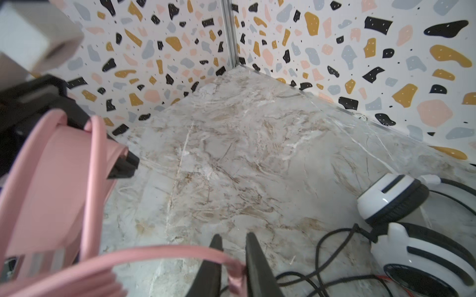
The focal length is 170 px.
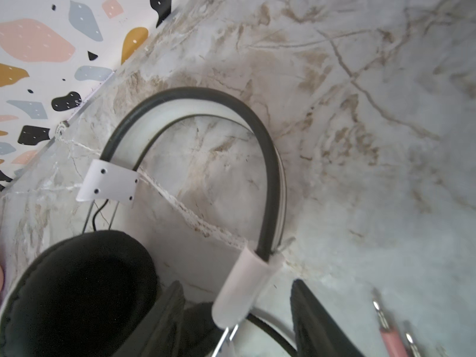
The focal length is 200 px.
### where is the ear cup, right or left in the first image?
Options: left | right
right

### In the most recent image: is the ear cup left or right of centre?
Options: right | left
left

